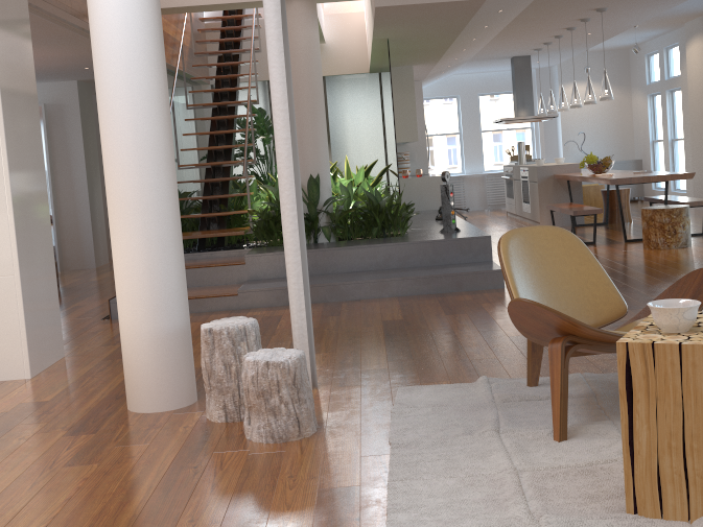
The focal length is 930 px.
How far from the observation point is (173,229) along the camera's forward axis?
171 inches

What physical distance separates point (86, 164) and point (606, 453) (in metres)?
9.63

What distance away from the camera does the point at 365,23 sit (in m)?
12.4

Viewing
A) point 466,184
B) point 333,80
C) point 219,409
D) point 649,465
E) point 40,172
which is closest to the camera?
point 649,465

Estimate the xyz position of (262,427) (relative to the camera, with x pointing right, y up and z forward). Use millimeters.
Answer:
(-351, -650, 3720)

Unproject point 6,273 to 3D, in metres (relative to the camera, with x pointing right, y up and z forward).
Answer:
(-1.93, -0.06, 5.29)

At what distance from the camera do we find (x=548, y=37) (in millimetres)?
12065

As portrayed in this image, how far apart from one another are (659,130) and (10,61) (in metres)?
12.4

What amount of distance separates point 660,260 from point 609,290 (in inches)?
176

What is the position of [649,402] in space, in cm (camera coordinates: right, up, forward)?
(84, -39, 259)

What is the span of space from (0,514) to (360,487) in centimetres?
121

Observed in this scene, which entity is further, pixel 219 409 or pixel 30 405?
pixel 30 405

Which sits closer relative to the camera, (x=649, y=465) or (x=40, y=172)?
(x=649, y=465)

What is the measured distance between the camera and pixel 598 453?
3.23 m

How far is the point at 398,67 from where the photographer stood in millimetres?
11926

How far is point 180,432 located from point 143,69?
1.62 m

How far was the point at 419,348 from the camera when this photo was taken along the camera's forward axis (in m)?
5.28

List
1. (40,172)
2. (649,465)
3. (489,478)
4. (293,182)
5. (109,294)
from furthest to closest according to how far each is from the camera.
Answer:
(109,294) > (40,172) > (293,182) > (489,478) > (649,465)

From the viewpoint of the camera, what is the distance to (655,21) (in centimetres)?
1265

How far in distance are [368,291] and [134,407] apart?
3144mm

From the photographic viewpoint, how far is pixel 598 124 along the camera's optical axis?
54.1ft

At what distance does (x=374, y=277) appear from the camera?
741 cm

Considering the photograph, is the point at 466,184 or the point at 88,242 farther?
the point at 466,184
